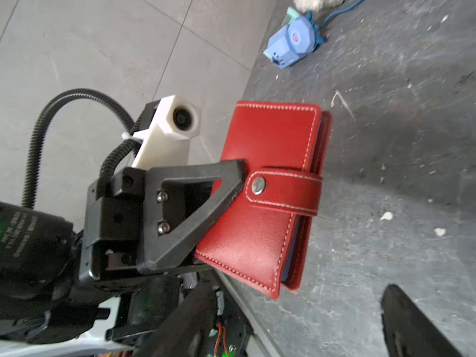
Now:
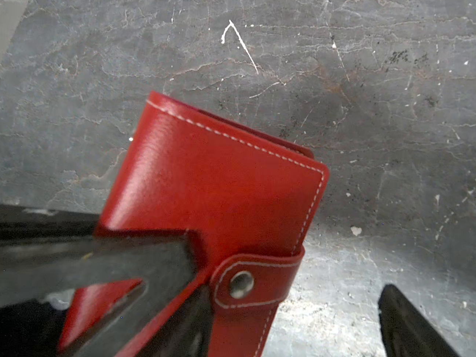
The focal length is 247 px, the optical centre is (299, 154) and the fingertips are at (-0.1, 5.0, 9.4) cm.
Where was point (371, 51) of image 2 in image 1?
[441, 81]
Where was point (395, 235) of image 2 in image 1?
out of view
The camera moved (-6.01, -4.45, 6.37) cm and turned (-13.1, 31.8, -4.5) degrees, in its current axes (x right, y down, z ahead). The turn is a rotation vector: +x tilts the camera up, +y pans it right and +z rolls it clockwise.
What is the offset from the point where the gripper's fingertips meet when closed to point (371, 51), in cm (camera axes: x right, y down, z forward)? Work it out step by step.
In image 1: (441, 81)
Lens distortion: small
With the camera's turn undone = (441, 81) rotated by (13.1, -31.8, 4.5) degrees = (302, 35)
Parallax in x = 302 - 371 = -69 px
Pixels from centre = 302 - 299 = 3 px
Depth = (focal length * move right - pixels from centre * move ahead) / parallax = (247 * (-6.01) - 3 * 6.37) / (-69) = (-1484.47 - 19.11) / (-69) = -1503.58 / (-69) = 21.8 cm
Right of the camera ~ 6.4 cm
Down from the camera ~ -8.5 cm
From the fingertips = (right, down, depth) - fingertips = (6.4, -8.5, 21.8) - (-0.1, 5.0, 9.4) = (6.5, -13.5, 12.4) cm
Would closing now pinch that exact spot? no
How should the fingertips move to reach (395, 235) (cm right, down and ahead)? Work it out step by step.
In image 1: out of view, so can't triangulate
Estimated depth ~ 18.8 cm
Right of the camera ~ 7.4 cm
Down from the camera ~ 5.8 cm
From the fingertips = (right, down, depth) - fingertips = (7.4, 5.8, 18.8) - (-0.1, 5.0, 9.4) = (7.5, 0.8, 9.4) cm
Would closing now pinch that exact spot? no
